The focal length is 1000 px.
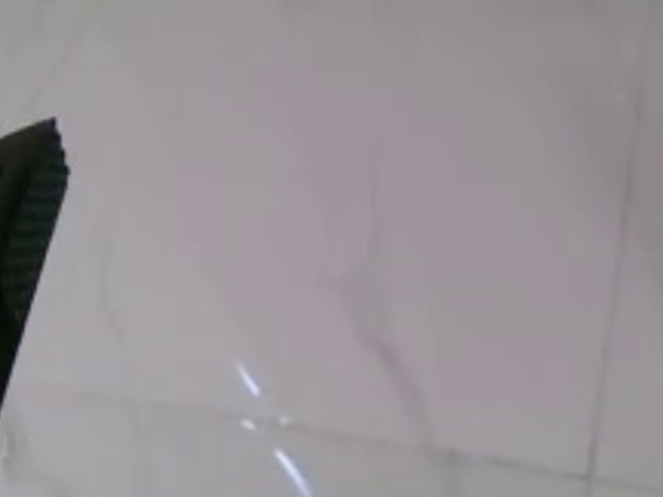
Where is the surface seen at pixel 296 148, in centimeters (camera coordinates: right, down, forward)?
(-4.2, -12.3, 122.6)

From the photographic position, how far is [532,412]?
0.959 metres

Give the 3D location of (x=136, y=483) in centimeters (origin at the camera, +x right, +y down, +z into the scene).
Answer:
(-18.6, 22.4, 98.2)

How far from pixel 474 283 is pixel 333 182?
0.733 ft

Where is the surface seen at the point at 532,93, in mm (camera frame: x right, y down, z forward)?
(248, -191, 1213)

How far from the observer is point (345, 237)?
1130mm

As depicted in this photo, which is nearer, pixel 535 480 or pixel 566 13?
pixel 535 480

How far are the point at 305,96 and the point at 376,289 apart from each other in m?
0.321

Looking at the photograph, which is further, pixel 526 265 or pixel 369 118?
pixel 369 118

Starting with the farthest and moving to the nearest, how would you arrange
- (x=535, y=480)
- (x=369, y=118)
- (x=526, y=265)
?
(x=369, y=118) → (x=526, y=265) → (x=535, y=480)

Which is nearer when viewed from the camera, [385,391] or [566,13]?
[385,391]

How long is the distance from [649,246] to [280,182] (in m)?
0.429

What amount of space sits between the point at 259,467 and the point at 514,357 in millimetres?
271

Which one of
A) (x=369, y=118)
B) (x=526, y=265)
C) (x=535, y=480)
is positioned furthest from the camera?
(x=369, y=118)

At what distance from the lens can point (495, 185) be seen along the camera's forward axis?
1.136 meters

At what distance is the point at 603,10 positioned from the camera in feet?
4.204

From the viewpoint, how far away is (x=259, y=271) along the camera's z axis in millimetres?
1119

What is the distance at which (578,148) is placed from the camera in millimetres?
1149

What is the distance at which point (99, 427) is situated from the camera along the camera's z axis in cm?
102.8

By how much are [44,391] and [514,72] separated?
67.0 cm

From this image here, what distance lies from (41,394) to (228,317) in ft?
0.683

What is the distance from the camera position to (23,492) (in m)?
0.997

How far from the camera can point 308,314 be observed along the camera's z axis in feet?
3.521
